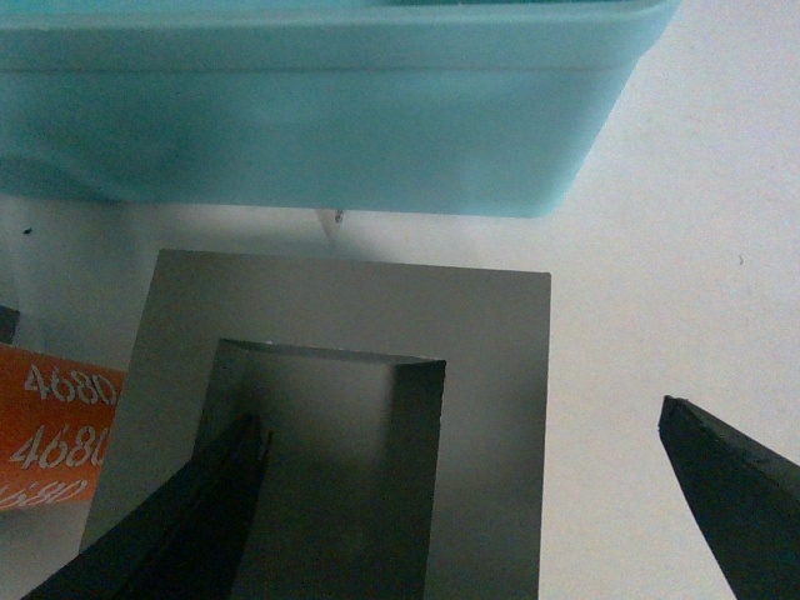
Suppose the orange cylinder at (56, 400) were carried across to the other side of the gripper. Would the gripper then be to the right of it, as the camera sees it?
no
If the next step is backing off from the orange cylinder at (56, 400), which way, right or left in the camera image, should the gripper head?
right
